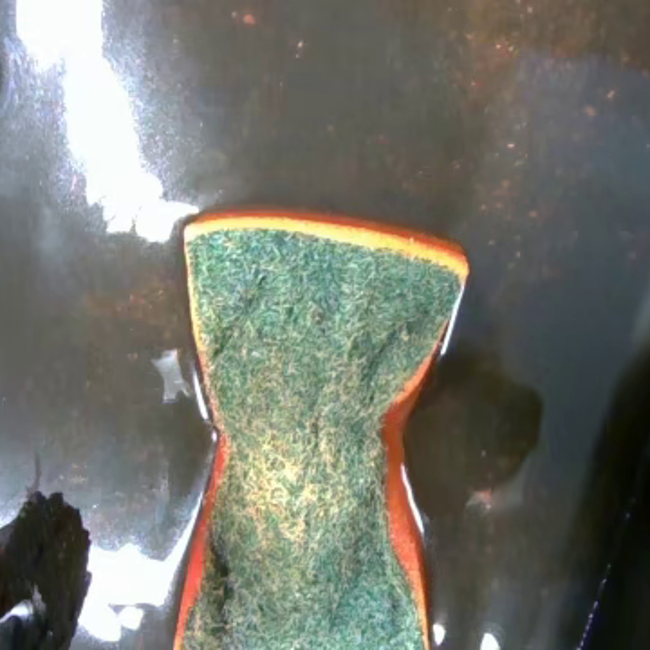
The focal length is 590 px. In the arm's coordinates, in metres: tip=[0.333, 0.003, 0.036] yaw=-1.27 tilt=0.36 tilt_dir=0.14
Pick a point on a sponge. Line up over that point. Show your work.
Sponge: pixel (325, 291)
Going straight down, the gripper lands at: (365, 480)
Error right in the image ~ -0.008 m
Error up in the image ~ 0.038 m
Image right, in the arm's axes = (cos(yaw), sin(yaw)) = (cos(-1.27), sin(-1.27)) = (0.296, -0.955)
Image up, in the arm's axes = (-sin(yaw), cos(yaw)) = (0.955, 0.296)
Move = error right * image right + error up * image up = -0.008 * (0.296, -0.955) + 0.038 * (0.955, 0.296) = (0.034, 0.019) m
Target = tip + move = (0.333, 0.003) + (0.034, 0.019) = (0.367, 0.022) m
Distance to move = sqrt(0.034**2 + 0.019**2) = 0.039 m
Lined up before moving (within 0.02 m)? 0.039 >= 0.02, so no
